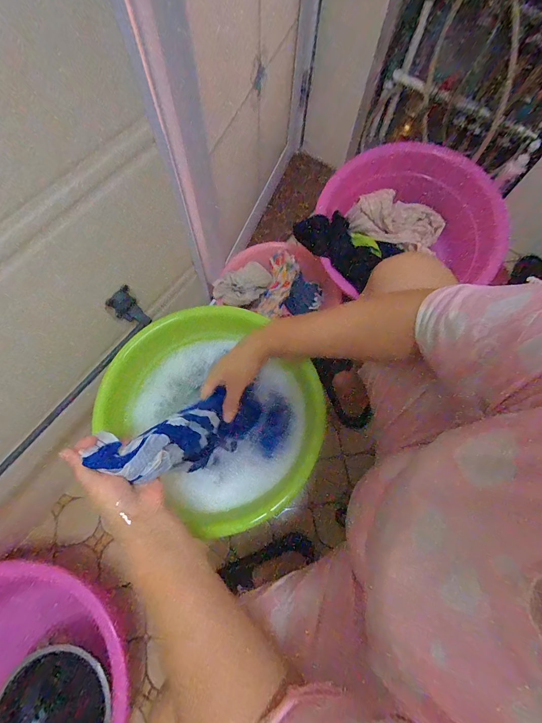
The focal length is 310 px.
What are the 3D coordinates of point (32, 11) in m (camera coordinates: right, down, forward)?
(-0.252, -0.369, 0.320)

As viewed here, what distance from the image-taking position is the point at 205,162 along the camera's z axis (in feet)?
2.398

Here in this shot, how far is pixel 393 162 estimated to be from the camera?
2.475 ft

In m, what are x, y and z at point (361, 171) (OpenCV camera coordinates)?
(0.233, -0.493, 0.800)

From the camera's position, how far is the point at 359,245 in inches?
30.91

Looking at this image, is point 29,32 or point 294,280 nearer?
point 29,32

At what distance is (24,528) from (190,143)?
3.008 feet

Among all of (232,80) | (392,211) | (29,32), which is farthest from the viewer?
(392,211)

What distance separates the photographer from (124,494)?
1.089 ft

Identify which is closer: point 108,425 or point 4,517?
point 108,425

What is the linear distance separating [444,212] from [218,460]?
0.841 m

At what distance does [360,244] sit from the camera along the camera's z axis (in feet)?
2.570

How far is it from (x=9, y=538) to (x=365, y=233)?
1.061 m

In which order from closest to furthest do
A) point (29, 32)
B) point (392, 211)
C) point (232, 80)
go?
point (29, 32), point (232, 80), point (392, 211)

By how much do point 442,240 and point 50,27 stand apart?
84.9cm

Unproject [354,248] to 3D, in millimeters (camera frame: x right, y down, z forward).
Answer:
(211, -289, 788)

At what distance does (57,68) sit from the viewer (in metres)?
0.359

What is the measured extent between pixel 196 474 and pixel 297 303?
54.5cm

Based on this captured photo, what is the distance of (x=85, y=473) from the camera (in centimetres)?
32.8

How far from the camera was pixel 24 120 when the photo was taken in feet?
1.297

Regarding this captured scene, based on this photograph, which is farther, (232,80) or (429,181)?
(429,181)

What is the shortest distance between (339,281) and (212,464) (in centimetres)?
50.2

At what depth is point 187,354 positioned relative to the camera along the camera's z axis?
0.536m
